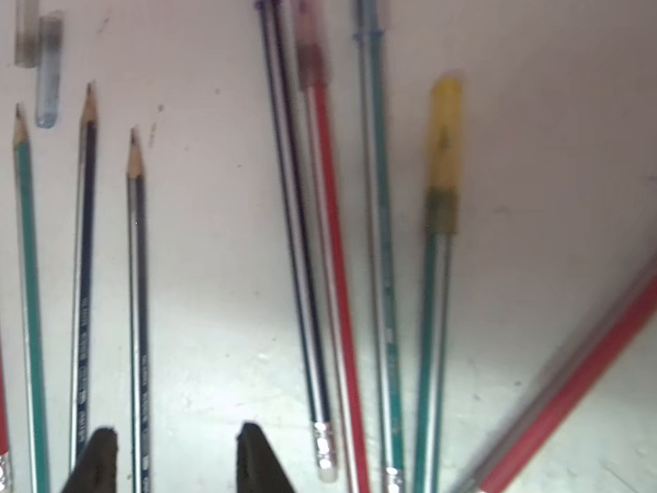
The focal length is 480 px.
Operator: Where along the depth axis is point 222,44, counting from the camera?
A: 1002 mm
B: 568 mm
C: 322 mm
D: 183 mm
Robot: D
Operator: Where along the depth axis is point 645,328, counting from the camera?
A: 33 mm
B: 58 mm
C: 101 mm
D: 177 mm
Robot: D
Operator: Where along the depth axis is point 628,390, counting from the camera?
A: 179 mm
B: 103 mm
Robot: A
Operator: Where along the depth axis is point 39,334, counting from the camera?
A: 315 mm
B: 129 mm
C: 201 mm
Robot: C
Operator: Where along the depth axis is point 308,256, counting from the camera?
A: 114 mm
B: 44 mm
C: 184 mm
D: 71 mm
Robot: C
Operator: Where along the depth axis is point 307,28, counting from the camera?
A: 178 mm
B: 273 mm
Robot: A
Operator: How far away from the viewer does point 399,23 sit?
A: 808 mm
B: 377 mm
C: 176 mm
Robot: C
